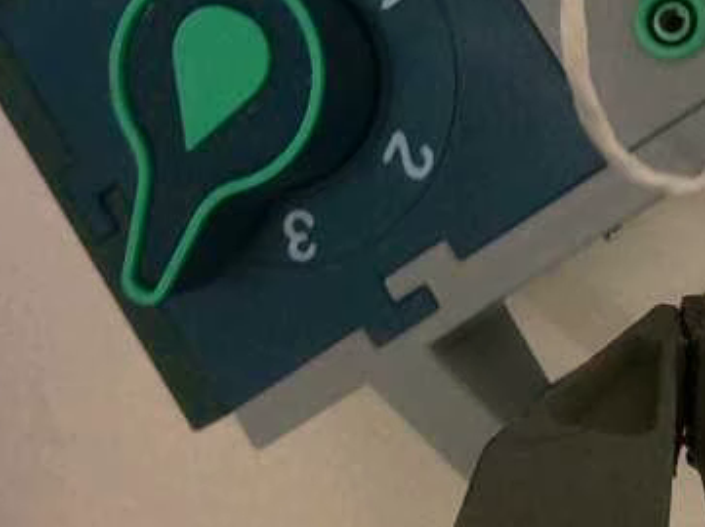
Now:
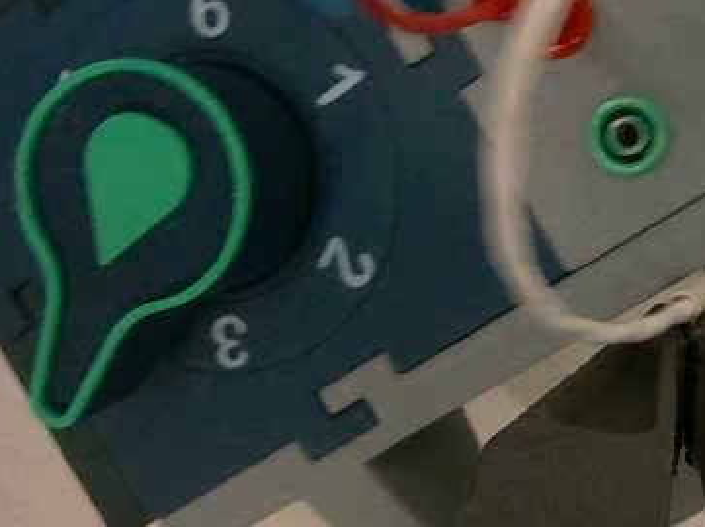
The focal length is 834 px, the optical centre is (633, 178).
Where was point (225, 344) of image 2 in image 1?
[295, 238]
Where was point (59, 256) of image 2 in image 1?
[148, 144]
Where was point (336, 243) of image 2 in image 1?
[399, 137]
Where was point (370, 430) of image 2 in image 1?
[431, 315]
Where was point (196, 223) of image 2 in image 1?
[274, 106]
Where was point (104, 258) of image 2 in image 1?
[190, 143]
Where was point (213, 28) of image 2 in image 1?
out of view
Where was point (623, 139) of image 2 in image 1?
[668, 25]
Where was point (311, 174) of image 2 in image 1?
[375, 72]
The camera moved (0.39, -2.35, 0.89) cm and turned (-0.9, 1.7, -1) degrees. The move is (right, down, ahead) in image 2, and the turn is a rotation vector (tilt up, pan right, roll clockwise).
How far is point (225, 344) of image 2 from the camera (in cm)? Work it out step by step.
In image 1: (295, 238)
Lens distortion: small
With the camera's turn undone = (295, 238) rotated by (0.9, -1.7, 1) degrees = (265, 219)
Shift in y = 219 - 344 = -125 px
Pixels from centre = 219 - 178 = 41 px
Depth = (focal length · move down - pixels from centre · move ahead) / shift = (834 · (-2.35) - 41 · 0.89) / (-125) = (-1959.9 - 36.49) / (-125) = -1996.39 / (-125) = 16.0 cm
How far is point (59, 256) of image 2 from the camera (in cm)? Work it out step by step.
In image 1: (148, 144)
Lens distortion: too large to triangulate
Estimated depth ≈ 13.9 cm
